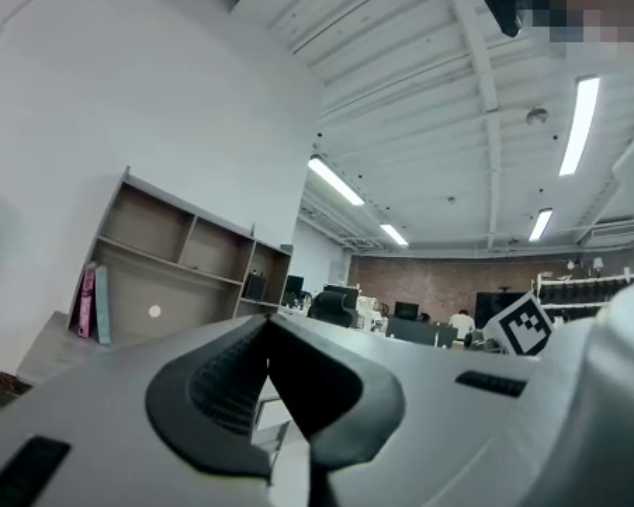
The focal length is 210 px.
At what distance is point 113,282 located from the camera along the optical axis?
1.903 ft

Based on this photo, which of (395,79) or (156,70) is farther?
(395,79)

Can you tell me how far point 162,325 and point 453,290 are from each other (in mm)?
5788

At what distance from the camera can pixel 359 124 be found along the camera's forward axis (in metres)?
2.10

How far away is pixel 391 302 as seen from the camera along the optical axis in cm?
569.4

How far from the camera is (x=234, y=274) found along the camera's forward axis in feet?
3.20

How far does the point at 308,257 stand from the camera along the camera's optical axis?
16.034ft

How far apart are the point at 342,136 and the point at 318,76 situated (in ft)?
2.84

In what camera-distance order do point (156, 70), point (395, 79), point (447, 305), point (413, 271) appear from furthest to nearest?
1. point (413, 271)
2. point (447, 305)
3. point (395, 79)
4. point (156, 70)

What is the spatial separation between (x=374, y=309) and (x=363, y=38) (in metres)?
3.67

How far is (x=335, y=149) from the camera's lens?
2588mm

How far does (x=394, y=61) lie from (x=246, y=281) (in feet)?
6.51

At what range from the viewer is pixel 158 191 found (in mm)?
677

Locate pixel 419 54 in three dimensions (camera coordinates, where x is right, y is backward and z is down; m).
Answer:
(0.919, -1.208, -1.484)

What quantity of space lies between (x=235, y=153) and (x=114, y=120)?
2.005 feet

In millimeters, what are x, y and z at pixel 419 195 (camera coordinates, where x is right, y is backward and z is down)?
(1720, -3388, -888)

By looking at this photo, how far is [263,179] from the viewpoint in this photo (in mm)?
1132

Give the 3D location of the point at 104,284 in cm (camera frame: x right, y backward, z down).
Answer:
(-63.4, -45.5, 13.0)

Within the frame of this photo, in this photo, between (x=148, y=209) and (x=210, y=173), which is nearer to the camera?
(x=148, y=209)

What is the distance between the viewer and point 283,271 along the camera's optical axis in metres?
1.15

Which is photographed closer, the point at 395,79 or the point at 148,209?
the point at 148,209

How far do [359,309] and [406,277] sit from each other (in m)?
2.91

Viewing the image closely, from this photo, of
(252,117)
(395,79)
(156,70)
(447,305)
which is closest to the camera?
(156,70)
